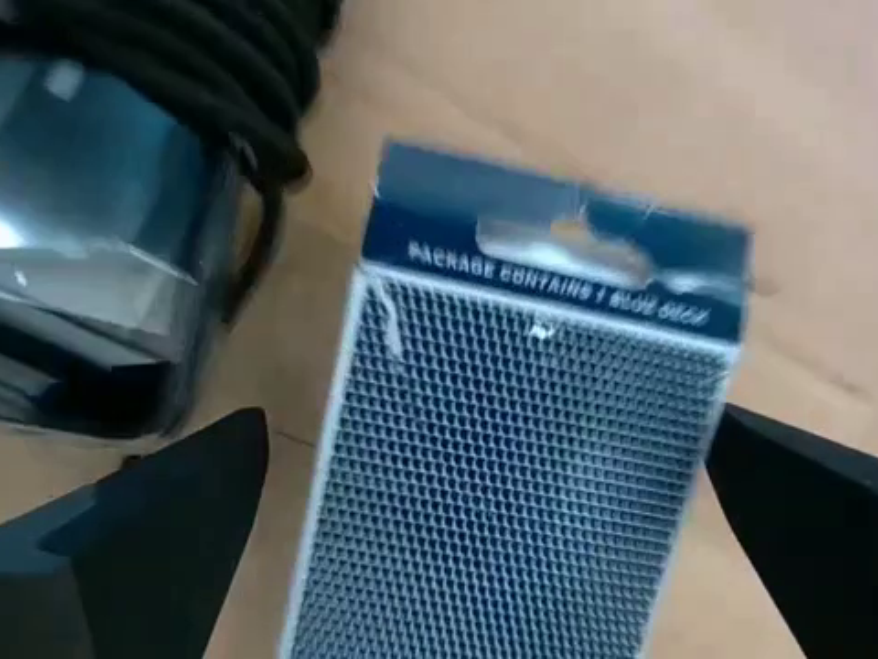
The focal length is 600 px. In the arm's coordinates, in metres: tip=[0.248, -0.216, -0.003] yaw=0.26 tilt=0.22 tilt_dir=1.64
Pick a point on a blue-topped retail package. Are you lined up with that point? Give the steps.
Blue-topped retail package: pixel (553, 403)
Spot straight below the gripper: (491, 432)
Offset right in the image ~ 0.006 m
Offset up in the image ~ 0.011 m
Image right, in the arm's axes = (cos(yaw), sin(yaw)) = (cos(0.26), sin(0.26)) = (0.966, 0.257)
Image up, in the arm's axes = (-sin(yaw), cos(yaw)) = (-0.257, 0.966)
Move = offset right * image right + offset up * image up = 0.006 * (0.966, 0.257) + 0.011 * (-0.257, 0.966) = (0.003, 0.012) m
Goal = tip + move = (0.248, -0.216) + (0.003, 0.012) = (0.251, -0.204) m
Distance to move = sqrt(0.003**2 + 0.012**2) = 0.012 m
Lined up (within 0.02 m)? 0.012 < 0.02, so yes
